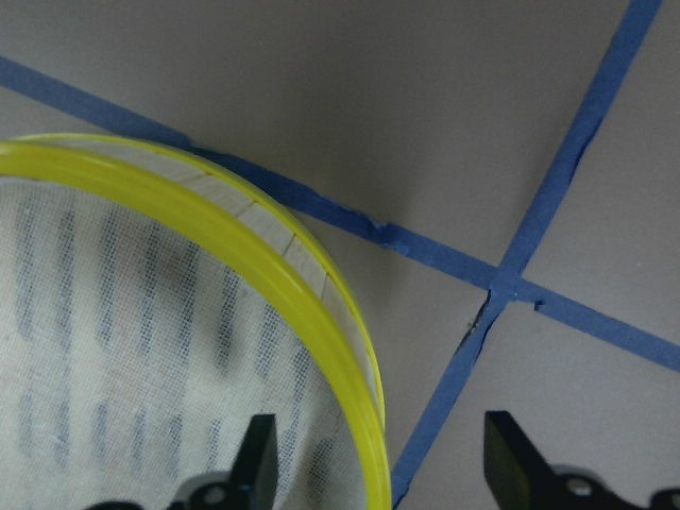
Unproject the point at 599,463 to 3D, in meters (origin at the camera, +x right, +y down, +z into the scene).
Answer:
(0.108, 0.090, 0.208)

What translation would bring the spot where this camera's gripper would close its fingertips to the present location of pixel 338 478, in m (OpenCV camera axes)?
(-0.014, 0.025, 0.025)

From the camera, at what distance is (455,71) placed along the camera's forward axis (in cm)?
17.1

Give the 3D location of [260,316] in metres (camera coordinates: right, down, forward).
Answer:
(-0.030, 0.022, 0.170)

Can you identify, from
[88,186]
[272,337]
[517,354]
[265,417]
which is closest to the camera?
[88,186]

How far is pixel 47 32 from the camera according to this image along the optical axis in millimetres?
171

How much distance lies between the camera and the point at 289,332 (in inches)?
6.69

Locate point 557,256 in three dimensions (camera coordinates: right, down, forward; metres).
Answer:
(0.080, 0.002, 0.186)

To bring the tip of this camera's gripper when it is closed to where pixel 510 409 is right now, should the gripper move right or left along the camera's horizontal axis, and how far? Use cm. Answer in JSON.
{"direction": "right", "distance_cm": 5.7}

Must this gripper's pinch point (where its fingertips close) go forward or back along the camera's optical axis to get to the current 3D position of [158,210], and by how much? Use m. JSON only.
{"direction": "back", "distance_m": 0.030}

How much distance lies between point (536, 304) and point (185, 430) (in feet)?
0.463

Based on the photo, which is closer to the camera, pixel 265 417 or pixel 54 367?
pixel 265 417

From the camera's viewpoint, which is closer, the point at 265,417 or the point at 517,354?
the point at 265,417

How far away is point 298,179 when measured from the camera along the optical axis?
0.181m

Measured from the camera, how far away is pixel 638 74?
0.169m

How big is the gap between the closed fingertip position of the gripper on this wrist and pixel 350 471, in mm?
33

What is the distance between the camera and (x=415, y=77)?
172 mm

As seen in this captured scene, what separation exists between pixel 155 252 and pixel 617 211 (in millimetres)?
166

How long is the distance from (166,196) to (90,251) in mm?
55

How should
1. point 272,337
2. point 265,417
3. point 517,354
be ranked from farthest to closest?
point 517,354 > point 272,337 > point 265,417

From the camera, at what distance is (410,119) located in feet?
0.575

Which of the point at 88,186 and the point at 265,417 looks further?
the point at 265,417

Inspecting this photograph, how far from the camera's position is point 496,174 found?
17.9cm

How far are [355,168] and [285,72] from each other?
0.136 feet

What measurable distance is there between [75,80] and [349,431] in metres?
0.160

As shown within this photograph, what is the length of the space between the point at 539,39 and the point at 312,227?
0.337ft

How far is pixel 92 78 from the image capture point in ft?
0.572
